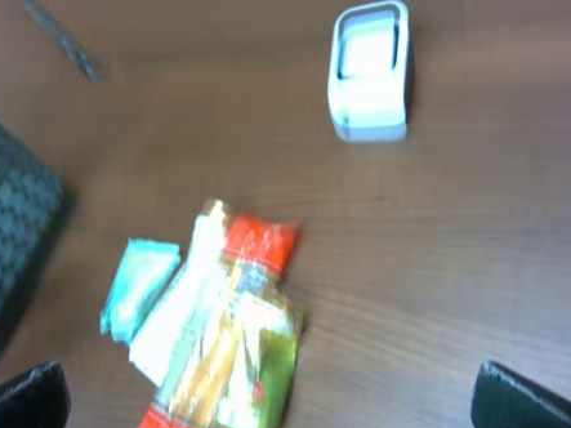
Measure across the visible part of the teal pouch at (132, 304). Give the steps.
Physical size: about 13.3 cm
Endpoints: (119, 340), (157, 243)
Size in pixels = sqrt((157 - 119)^2 + (340 - 243)^2) = 104 px
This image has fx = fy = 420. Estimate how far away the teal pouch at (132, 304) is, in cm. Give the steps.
Depth = focal length * physical size / size in pixels = 420 * 13.3 / 104 = 53.7 cm
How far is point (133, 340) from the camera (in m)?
0.513
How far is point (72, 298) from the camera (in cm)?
61.8
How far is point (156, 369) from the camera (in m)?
0.474
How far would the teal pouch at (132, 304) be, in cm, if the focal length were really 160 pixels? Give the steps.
Depth = focal length * physical size / size in pixels = 160 * 13.3 / 104 = 20.5 cm
